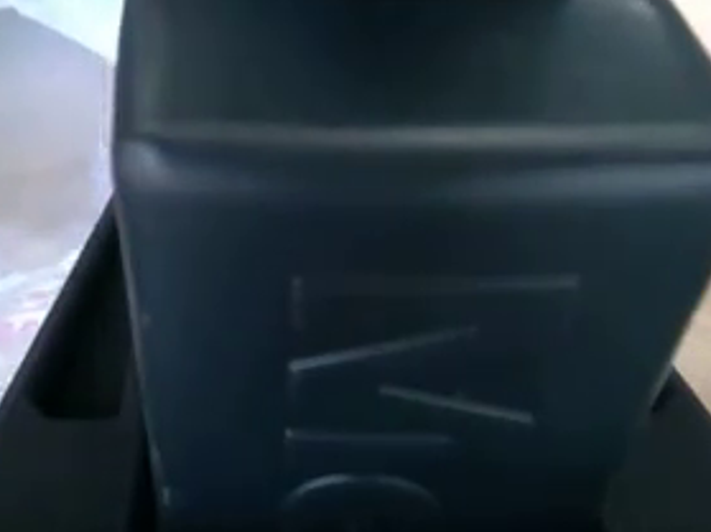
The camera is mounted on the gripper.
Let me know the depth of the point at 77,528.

68 millimetres.

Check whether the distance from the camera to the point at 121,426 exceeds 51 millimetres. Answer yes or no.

Yes.

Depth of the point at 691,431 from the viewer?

85 millimetres.

